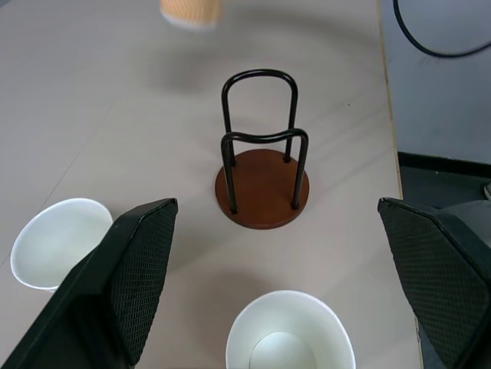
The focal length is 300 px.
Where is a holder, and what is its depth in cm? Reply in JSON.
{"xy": [255, 182], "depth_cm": 33.6}
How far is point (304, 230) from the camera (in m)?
0.308
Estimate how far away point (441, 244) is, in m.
0.071
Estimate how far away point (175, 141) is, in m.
0.386
